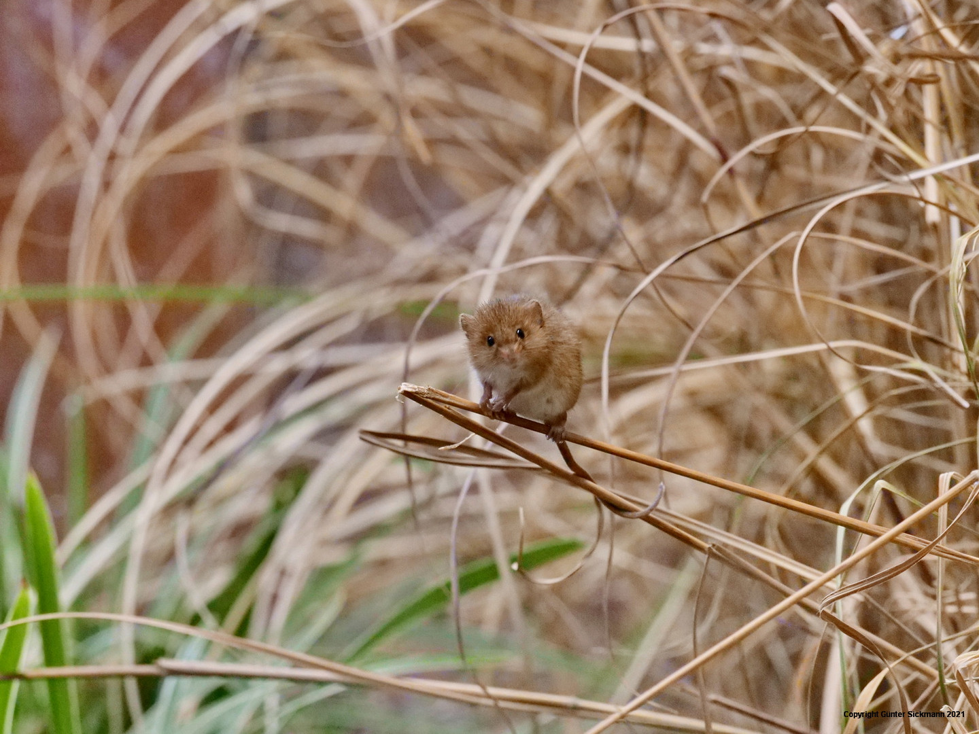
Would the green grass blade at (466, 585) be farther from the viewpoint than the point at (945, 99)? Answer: yes
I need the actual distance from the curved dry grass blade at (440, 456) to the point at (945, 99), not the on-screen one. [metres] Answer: approximately 0.187 m
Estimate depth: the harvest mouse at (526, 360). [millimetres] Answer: approximately 349 mm
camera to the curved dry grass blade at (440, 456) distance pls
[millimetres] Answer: approximately 359 mm
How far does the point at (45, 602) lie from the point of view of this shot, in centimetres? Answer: approximately 43.7 cm
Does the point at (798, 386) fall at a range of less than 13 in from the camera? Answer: no
